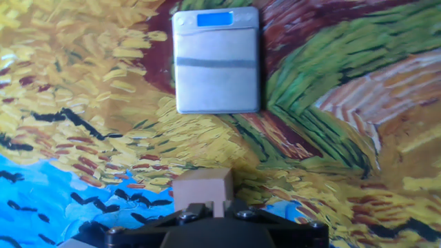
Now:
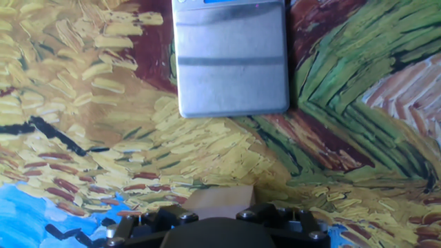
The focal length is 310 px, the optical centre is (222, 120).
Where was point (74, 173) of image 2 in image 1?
[94, 153]
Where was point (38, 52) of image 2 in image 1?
[70, 58]
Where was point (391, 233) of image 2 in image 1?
[334, 209]
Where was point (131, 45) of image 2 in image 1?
[141, 56]
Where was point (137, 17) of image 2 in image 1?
[147, 34]
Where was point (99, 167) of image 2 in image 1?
[114, 149]
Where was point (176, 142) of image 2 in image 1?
[173, 132]
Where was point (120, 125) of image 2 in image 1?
[131, 117]
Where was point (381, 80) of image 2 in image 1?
[330, 90]
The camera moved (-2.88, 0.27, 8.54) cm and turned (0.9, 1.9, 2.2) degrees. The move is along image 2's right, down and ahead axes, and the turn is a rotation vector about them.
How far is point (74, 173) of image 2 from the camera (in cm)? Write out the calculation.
In image 1: (94, 153)
Lens distortion: small
Without the rotation = (94, 153) rotated by (-0.9, -1.9, -2.2) degrees = (83, 164)
Parallax in x = 83 - 74 = 9 px, too small to triangulate
Depth by eye ≈ 31.7 cm
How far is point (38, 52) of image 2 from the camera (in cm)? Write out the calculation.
In image 1: (70, 58)
Lens distortion: small
Without the rotation = (70, 58) rotated by (-0.9, -1.9, -2.2) degrees = (55, 68)
Parallax in x = 55 - 38 = 17 px
Pixels from centre = 55 - 222 = -167 px
Depth = (focal length × move right - pixels from centre × move ahead) / parallax = (310 × (-2.88) - (-167) × 8.54) / 17 = (-892.8 - (-1426.18)) / 17 = 533.38 / 17 = 31.4 cm
